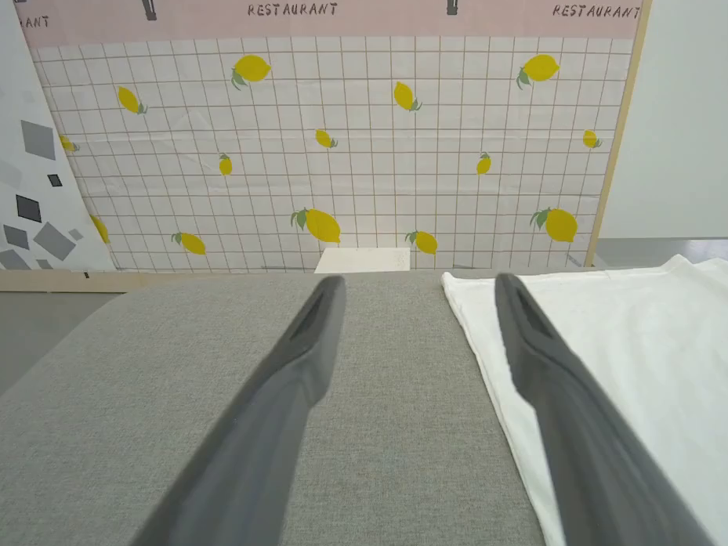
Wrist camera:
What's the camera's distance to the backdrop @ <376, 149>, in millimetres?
860
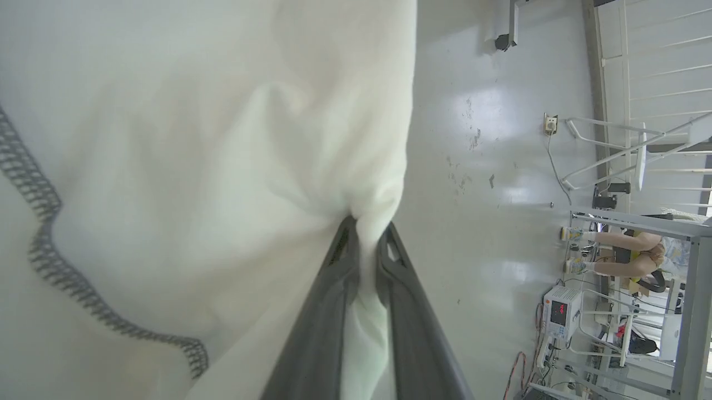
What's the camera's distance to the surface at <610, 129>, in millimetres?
2492
